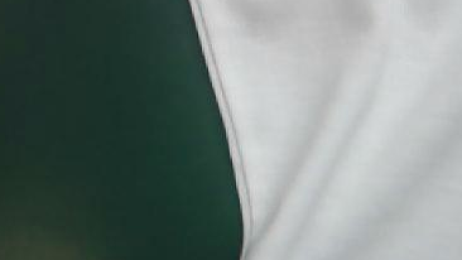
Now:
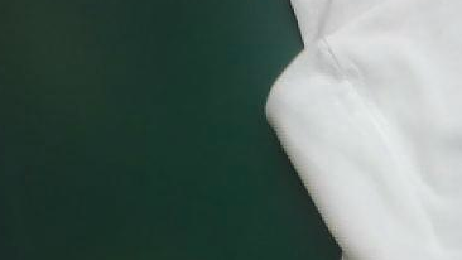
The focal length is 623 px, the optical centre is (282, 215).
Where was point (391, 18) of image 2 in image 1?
out of view
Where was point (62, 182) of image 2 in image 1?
out of view
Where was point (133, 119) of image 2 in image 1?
out of view
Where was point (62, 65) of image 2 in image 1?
out of view
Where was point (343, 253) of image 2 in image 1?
out of view
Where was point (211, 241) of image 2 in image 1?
out of view
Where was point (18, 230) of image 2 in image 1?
out of view
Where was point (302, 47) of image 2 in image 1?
out of view
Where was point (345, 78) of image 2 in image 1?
out of view
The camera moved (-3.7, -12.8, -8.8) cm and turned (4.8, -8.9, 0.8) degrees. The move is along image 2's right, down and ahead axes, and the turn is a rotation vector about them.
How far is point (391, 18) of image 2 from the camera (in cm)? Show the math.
Same point in image 1: out of view, so can't triangulate
Depth ≈ 31.4 cm
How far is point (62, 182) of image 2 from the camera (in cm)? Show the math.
Same point in image 1: out of view, so can't triangulate
Depth ≈ 33.7 cm
